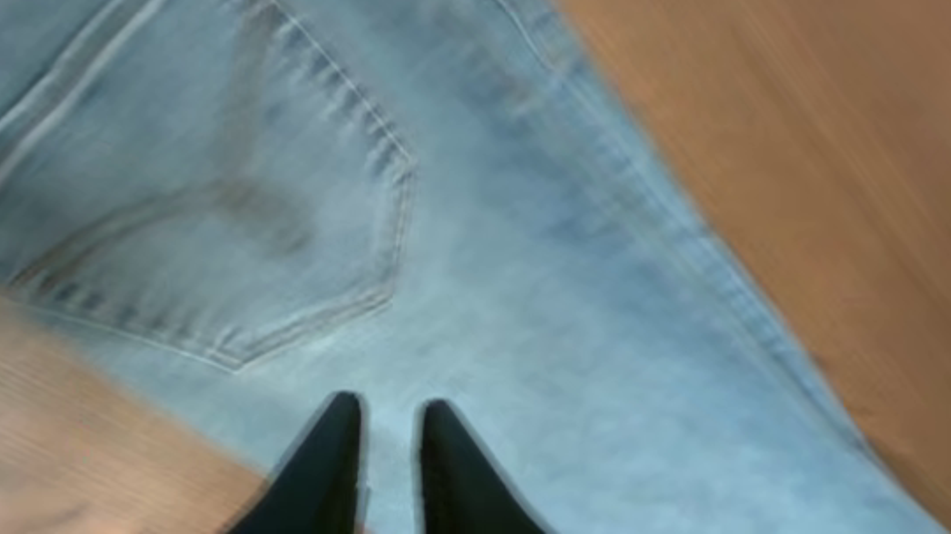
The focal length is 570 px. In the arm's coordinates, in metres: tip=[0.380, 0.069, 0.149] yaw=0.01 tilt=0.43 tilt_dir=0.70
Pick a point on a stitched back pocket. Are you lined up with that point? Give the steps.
Stitched back pocket: at (236, 200)
Where the gripper would land: (270, 228)
Offset right in the picture: about -0.014 m
Offset up in the picture: about 0.012 m
Picture right, in the arm's axes = (cos(yaw), sin(yaw)) = (cos(0.01), sin(0.01)) = (1.000, 0.010)
Picture up, in the arm's axes = (-sin(yaw), cos(yaw)) = (-0.010, 1.000)
Move = offset right * picture right + offset up * picture up = -0.014 * (1.000, 0.010) + 0.012 * (-0.010, 1.000) = (-0.014, 0.012) m
New position = tip + move = (0.380, 0.069) + (-0.014, 0.012) = (0.366, 0.081) m
Length of the move = sqrt((-0.014)^2 + 0.012^2) = 0.018 m
Lined up (within 0.02 m)? 0.018 < 0.02, so yes
